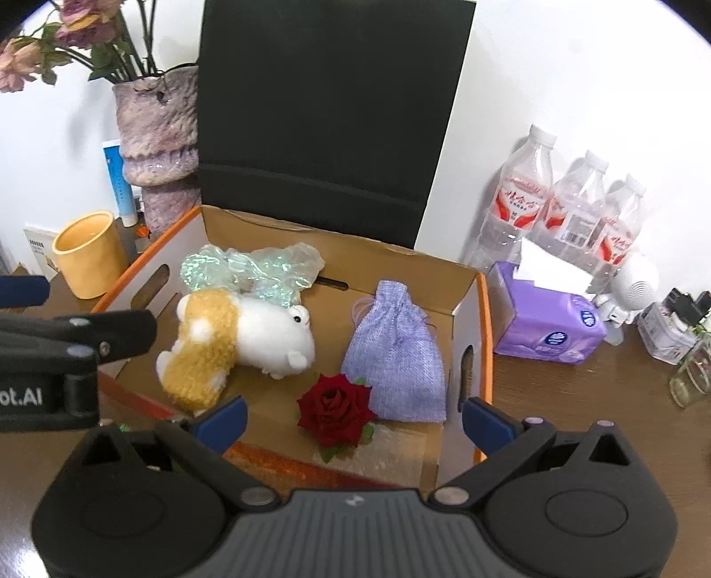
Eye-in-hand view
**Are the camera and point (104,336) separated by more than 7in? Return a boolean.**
False

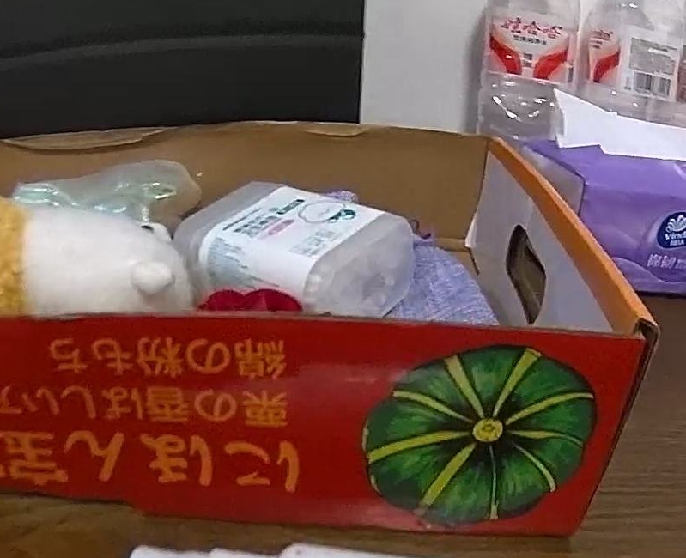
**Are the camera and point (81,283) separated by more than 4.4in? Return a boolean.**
True

